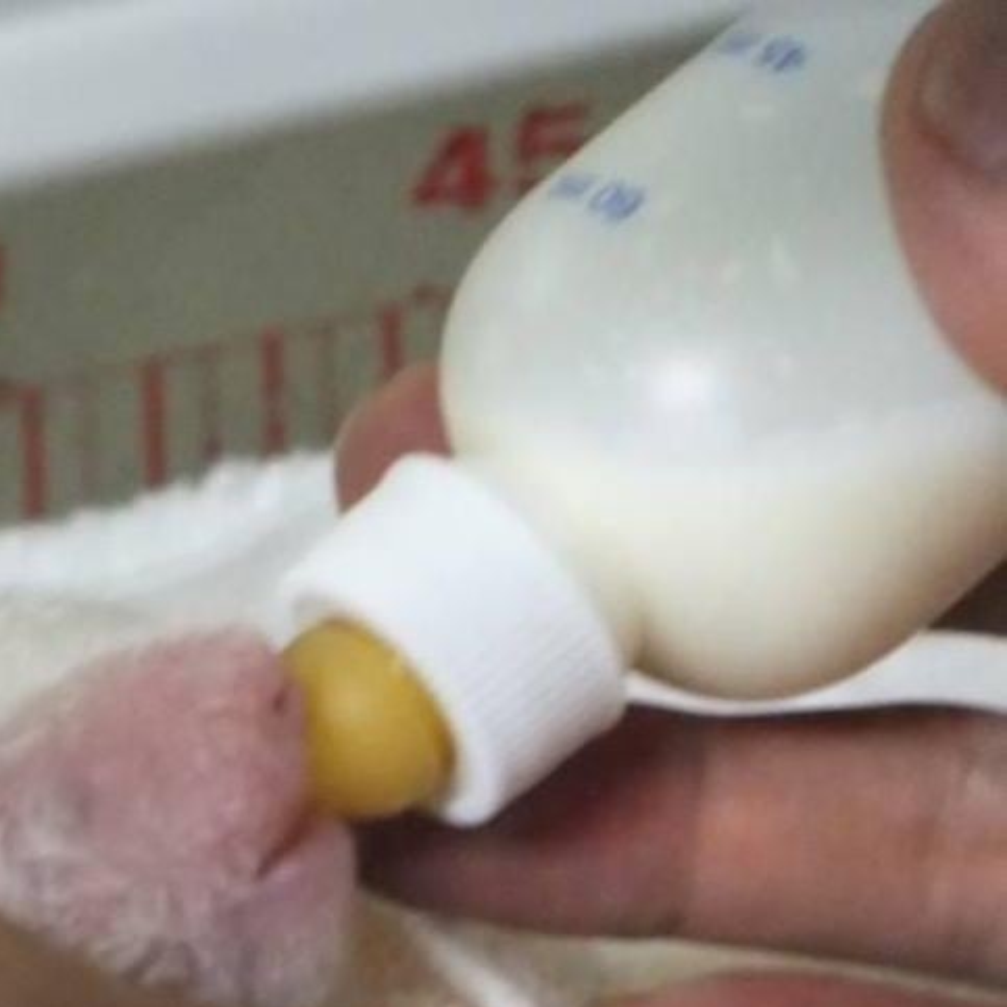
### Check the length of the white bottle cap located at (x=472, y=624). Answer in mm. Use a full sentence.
At full length, the white bottle cap located at (x=472, y=624) measures close to 27 millimeters.

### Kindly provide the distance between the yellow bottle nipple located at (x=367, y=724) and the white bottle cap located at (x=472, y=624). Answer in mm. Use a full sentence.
A string stretched from the yellow bottle nipple located at (x=367, y=724) to the white bottle cap located at (x=472, y=624) would measure 13 millimeters.

